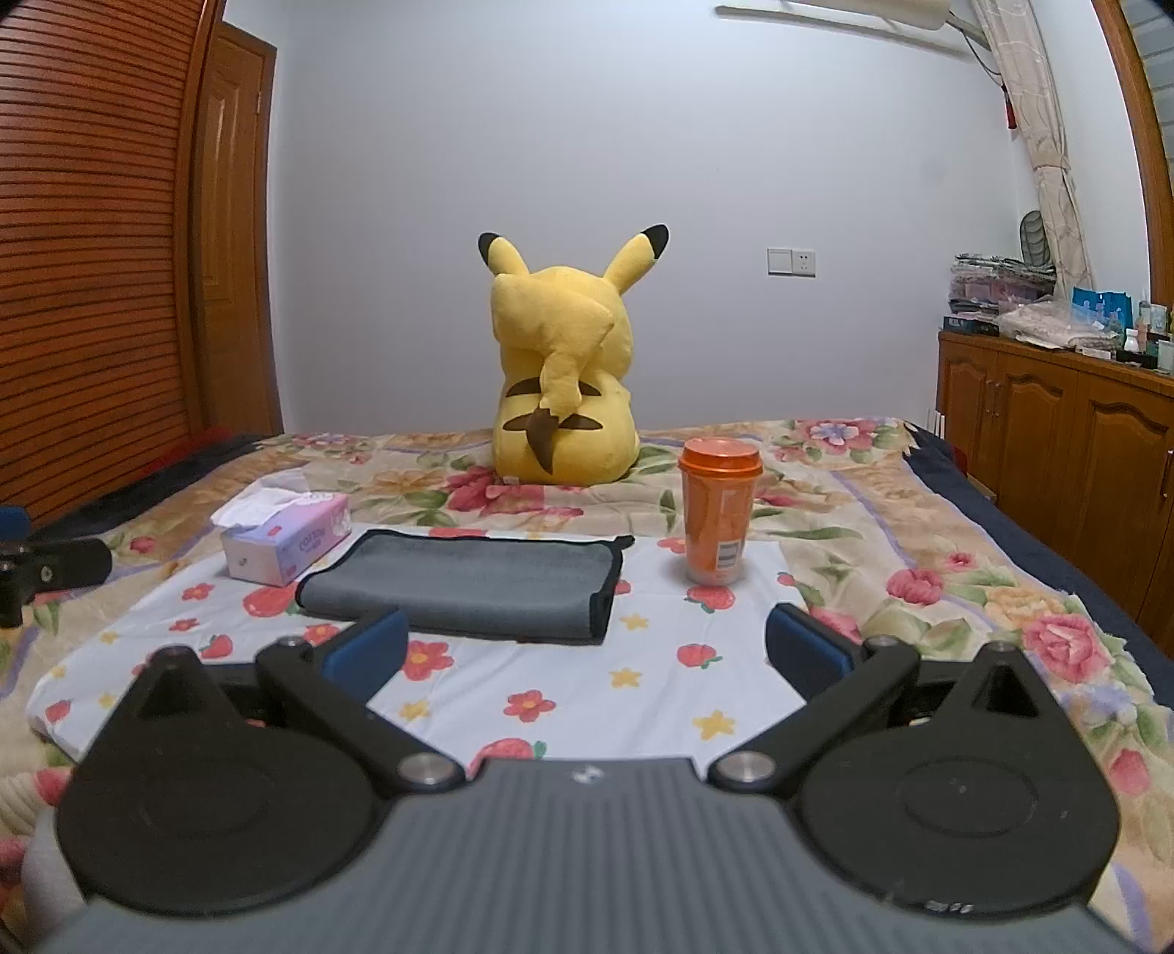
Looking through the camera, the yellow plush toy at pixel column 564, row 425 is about 33 in away.
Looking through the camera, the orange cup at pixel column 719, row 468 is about 19 in away.
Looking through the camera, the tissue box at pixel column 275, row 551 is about 20 in away.
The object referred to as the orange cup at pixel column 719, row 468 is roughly 6 in long.
